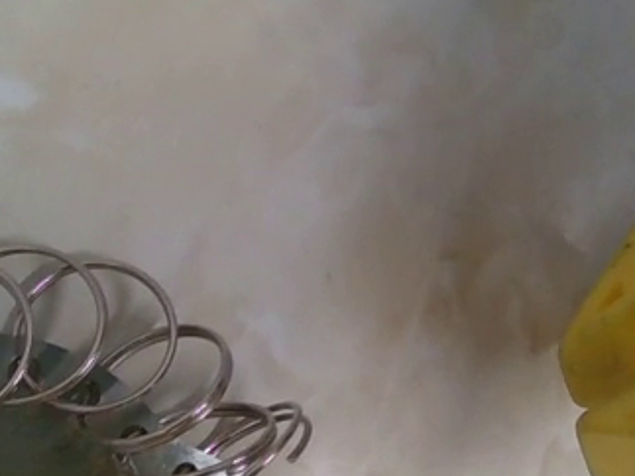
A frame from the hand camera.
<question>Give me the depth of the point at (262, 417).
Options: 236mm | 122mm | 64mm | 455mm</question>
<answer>122mm</answer>
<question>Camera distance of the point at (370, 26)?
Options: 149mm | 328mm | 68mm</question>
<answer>149mm</answer>
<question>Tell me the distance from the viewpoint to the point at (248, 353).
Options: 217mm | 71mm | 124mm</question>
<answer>124mm</answer>
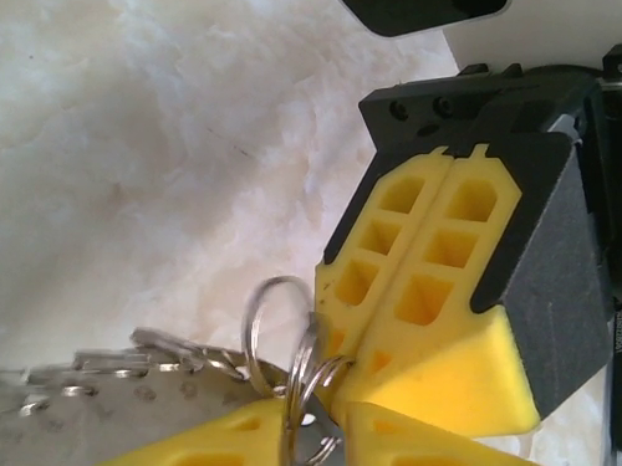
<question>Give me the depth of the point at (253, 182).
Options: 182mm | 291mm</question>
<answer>291mm</answer>
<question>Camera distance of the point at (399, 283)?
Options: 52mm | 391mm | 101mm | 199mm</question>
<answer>101mm</answer>
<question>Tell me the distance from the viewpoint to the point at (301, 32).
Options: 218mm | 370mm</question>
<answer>370mm</answer>
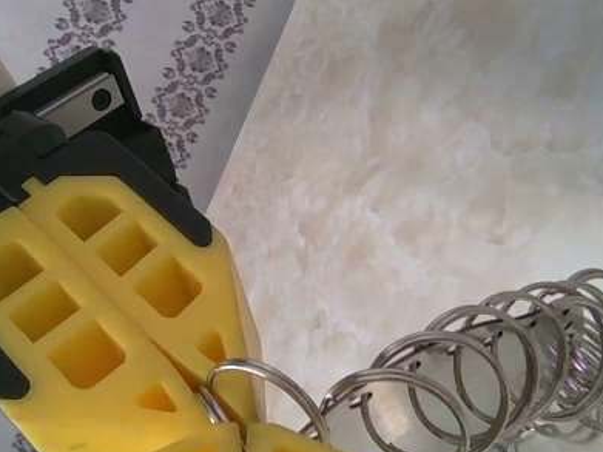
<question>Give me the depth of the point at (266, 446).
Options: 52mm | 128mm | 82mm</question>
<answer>82mm</answer>
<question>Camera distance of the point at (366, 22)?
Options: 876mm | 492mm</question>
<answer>492mm</answer>
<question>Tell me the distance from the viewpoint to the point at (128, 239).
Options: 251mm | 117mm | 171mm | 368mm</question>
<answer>117mm</answer>
